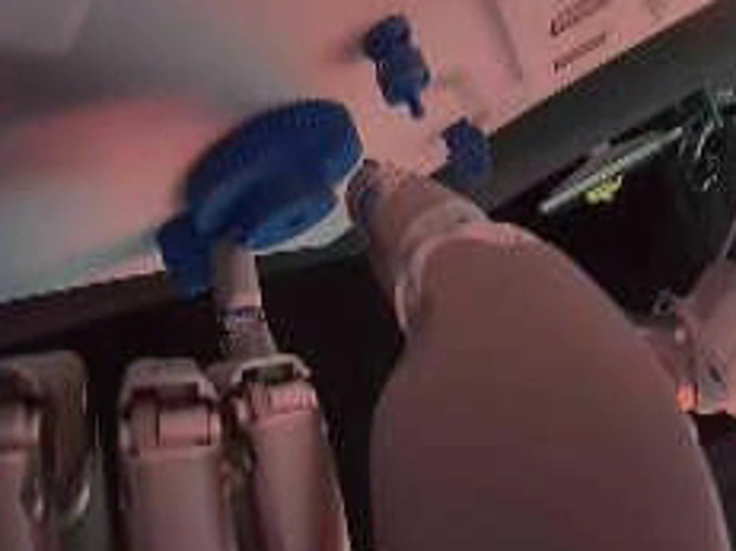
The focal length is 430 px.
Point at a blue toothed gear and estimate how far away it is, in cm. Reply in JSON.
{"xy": [272, 176], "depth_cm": 12.2}
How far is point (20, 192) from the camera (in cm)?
8.3
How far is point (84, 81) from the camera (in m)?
0.068
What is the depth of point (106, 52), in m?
0.065
